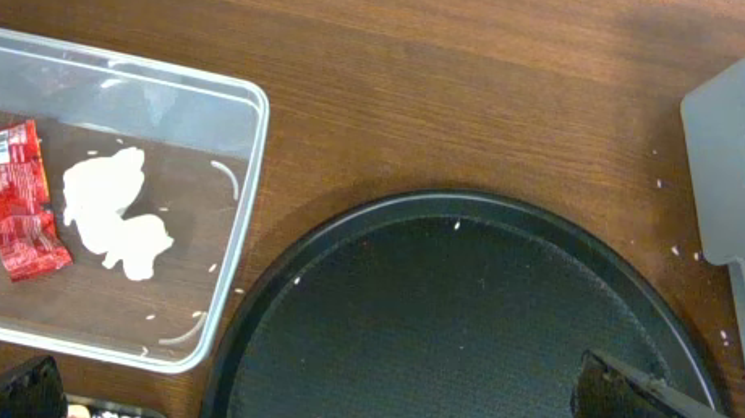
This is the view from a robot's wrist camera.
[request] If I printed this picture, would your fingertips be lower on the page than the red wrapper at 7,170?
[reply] yes
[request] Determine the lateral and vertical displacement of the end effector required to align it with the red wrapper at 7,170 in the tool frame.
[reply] left by 23.7 centimetres and down by 8.3 centimetres
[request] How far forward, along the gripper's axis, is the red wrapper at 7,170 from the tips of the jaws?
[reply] 28.8 centimetres
